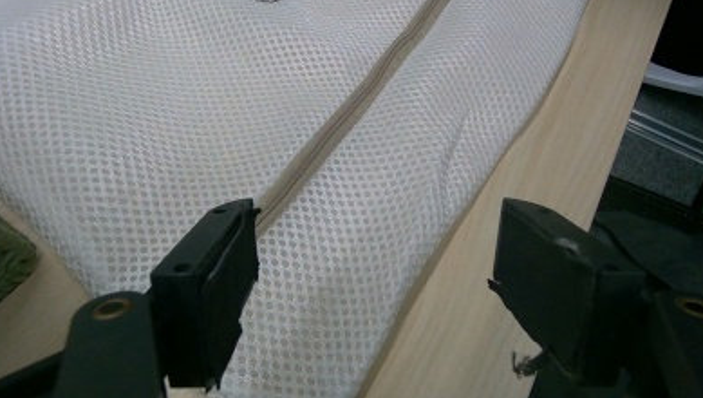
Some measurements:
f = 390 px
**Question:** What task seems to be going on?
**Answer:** The gripper seems to be handling a zippered mesh item, perhaps working its zipper.

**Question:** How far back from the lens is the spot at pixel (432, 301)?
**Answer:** roughly 6.4 inches

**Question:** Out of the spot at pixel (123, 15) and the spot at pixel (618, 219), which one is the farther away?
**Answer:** the spot at pixel (618, 219)

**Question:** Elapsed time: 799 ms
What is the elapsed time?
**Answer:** 799 ms

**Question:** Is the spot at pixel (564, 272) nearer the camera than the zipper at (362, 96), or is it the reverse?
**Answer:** the spot at pixel (564, 272)

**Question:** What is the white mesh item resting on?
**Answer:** It is lying on a light wood-grain surface.

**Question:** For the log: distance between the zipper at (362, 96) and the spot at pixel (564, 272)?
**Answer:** roughly 6.0 inches

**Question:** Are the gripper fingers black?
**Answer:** Yes, they're black.

